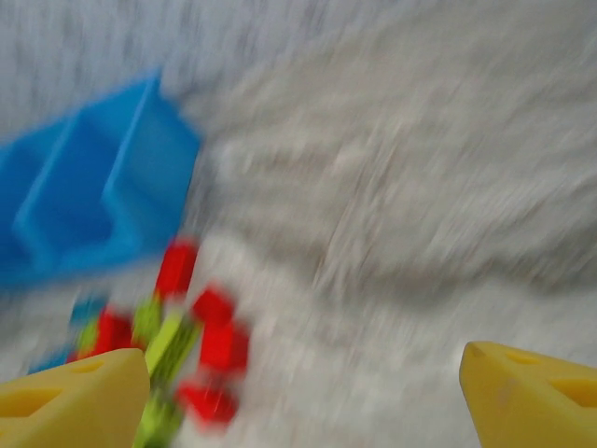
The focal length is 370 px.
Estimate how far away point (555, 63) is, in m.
0.345
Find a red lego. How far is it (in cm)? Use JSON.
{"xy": [177, 268], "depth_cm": 40.0}
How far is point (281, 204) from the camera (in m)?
0.406
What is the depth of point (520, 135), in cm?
32.3
